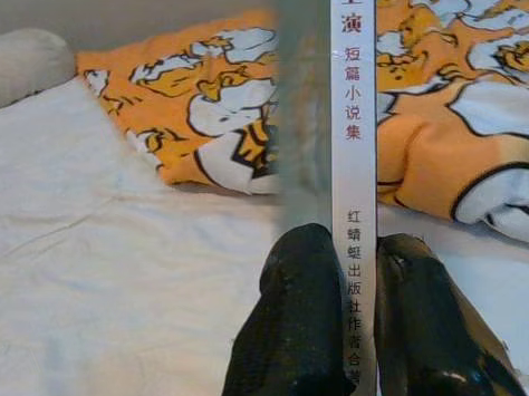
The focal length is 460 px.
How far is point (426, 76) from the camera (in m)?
0.601
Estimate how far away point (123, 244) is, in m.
0.439
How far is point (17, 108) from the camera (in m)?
0.838
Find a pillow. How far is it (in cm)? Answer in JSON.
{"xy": [9, 65], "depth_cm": 86.0}
